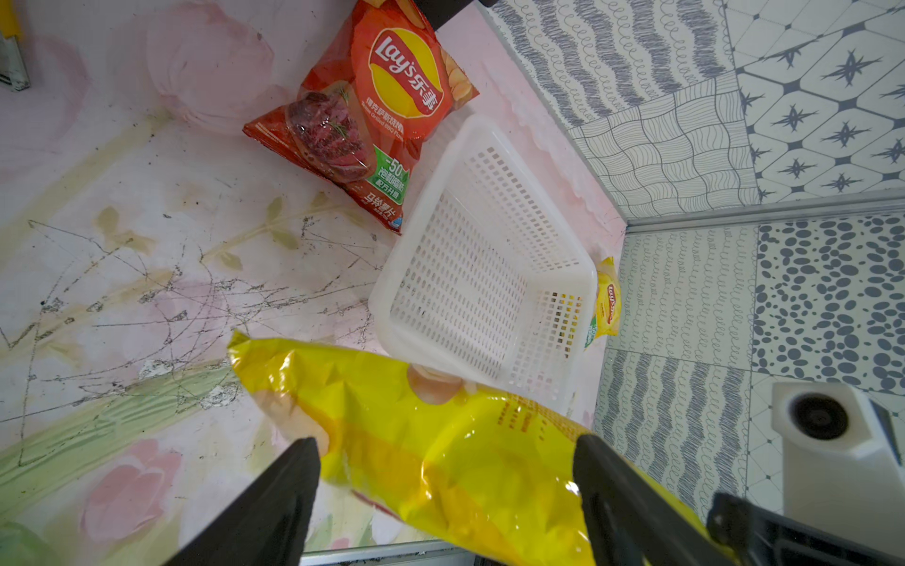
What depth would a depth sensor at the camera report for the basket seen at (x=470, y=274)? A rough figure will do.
Approximately 0.48 m
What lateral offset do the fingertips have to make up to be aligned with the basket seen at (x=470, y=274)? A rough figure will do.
0.04 m right
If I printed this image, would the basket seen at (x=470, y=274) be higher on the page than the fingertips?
Yes
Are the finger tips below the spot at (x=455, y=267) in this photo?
Yes
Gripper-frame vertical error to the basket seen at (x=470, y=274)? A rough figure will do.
0.12 m down
